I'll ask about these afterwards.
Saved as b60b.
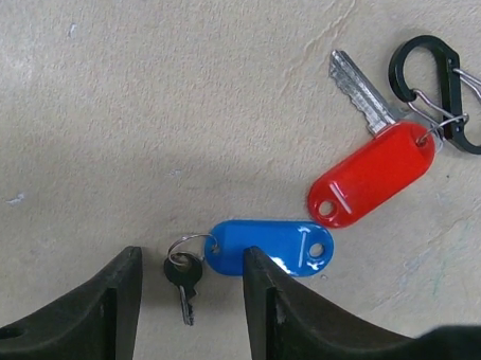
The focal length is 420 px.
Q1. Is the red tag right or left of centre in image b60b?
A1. right

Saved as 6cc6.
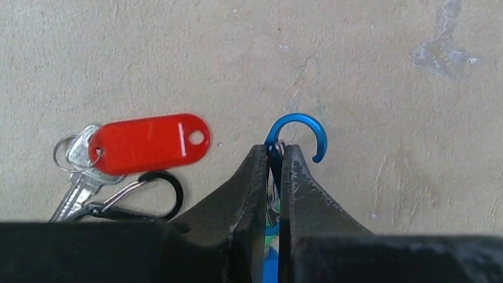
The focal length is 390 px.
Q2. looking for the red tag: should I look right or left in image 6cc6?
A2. left

